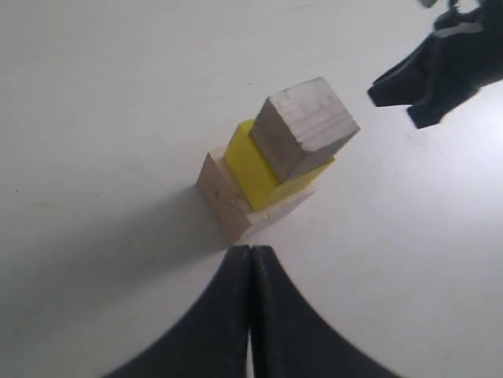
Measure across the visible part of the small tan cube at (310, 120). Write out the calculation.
Actual span: about 6.7 cm
Endpoints: (261, 152), (341, 102)
Apparent span = sqrt((341 - 261)^2 + (152 - 102)^2) = 94 px
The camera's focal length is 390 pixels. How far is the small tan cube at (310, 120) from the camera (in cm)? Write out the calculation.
Distance = focal length * actual span / apparent span = 390 * 6.7 / 94 = 27.8 cm
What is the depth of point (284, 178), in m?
0.28
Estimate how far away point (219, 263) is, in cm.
39.4
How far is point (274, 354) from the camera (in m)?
0.07
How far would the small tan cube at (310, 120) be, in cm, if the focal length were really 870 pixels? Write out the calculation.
Distance = focal length * actual span / apparent span = 870 * 6.7 / 94 = 62.0 cm
